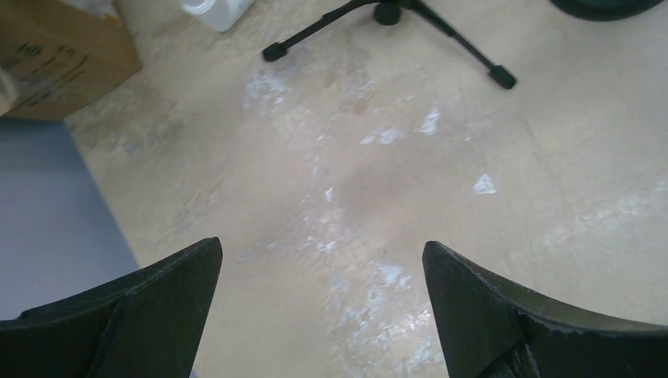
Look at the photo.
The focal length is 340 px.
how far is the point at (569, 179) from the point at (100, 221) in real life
45.0 cm
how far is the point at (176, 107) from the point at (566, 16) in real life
35.2 cm
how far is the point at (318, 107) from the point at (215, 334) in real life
24.6 cm
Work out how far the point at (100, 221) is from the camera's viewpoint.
35.8 cm
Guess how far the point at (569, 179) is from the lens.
27.2 cm
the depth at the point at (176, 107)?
33.5 cm
